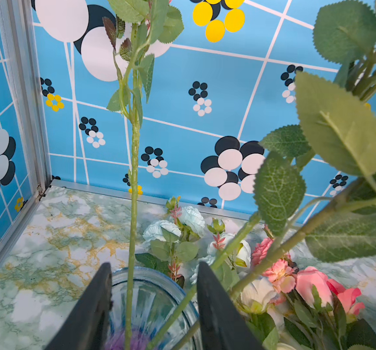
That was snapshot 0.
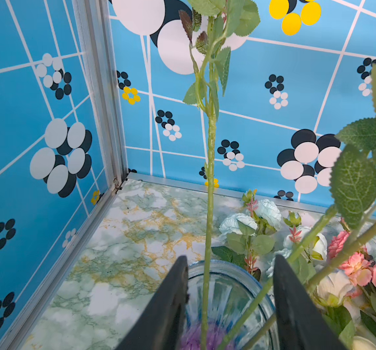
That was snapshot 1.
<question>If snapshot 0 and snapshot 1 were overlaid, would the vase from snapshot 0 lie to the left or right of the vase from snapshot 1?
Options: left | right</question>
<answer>left</answer>
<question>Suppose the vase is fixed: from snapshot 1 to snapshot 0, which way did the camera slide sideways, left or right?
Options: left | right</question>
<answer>right</answer>
